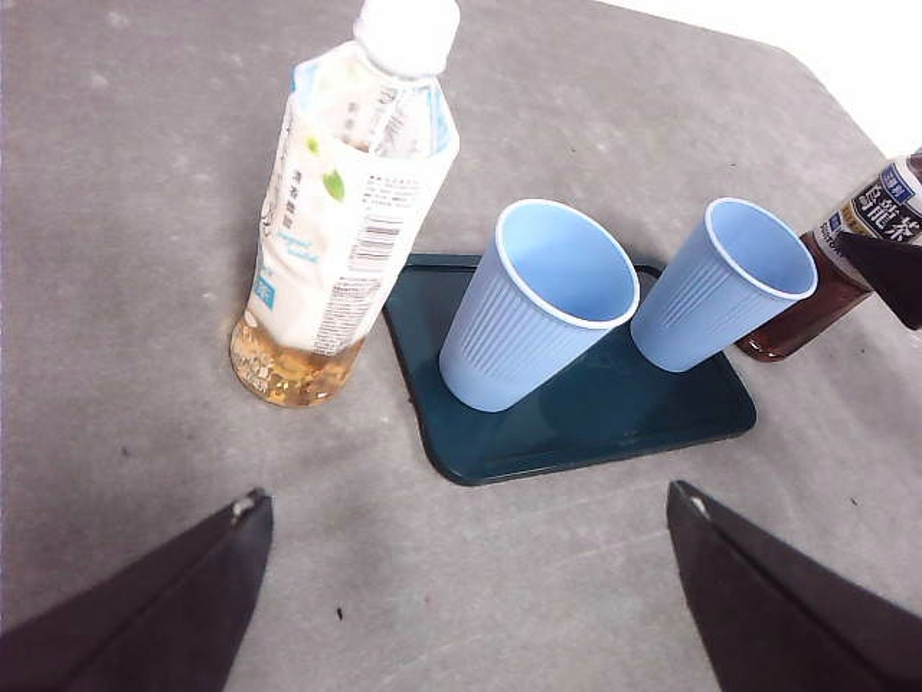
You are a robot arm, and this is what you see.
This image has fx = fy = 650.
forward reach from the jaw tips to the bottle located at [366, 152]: 13.8 centimeters
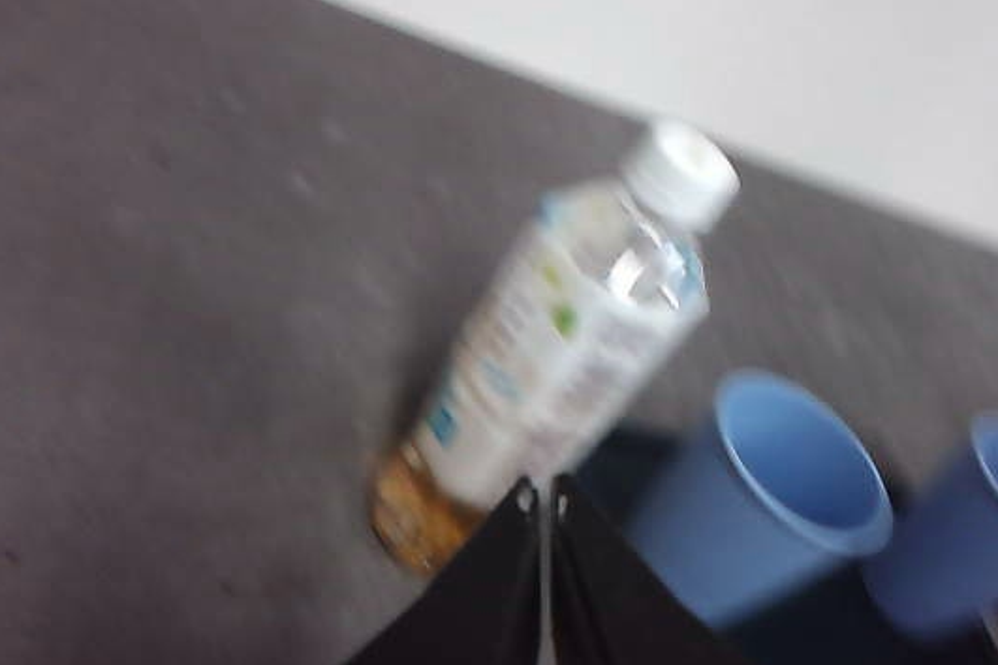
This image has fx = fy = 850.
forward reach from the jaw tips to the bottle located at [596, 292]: 14.8 centimeters
